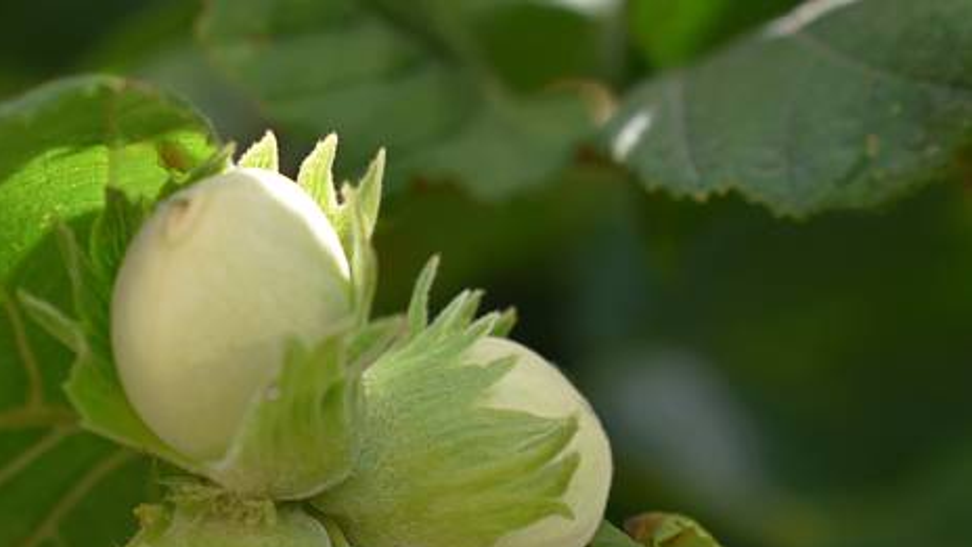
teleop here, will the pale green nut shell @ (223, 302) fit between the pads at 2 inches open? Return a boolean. true
